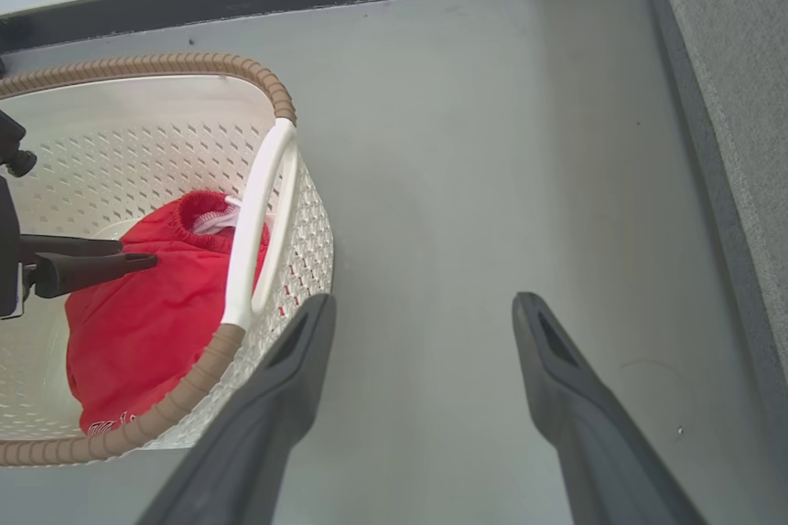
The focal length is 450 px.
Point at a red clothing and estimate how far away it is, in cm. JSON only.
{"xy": [144, 317], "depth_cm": 32.4}
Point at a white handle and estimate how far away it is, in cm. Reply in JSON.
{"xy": [278, 157], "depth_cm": 21.1}
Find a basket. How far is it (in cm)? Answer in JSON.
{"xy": [152, 128], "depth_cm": 31.6}
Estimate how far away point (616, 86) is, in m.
0.399
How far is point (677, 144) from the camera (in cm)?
36.4
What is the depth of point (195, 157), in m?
0.337
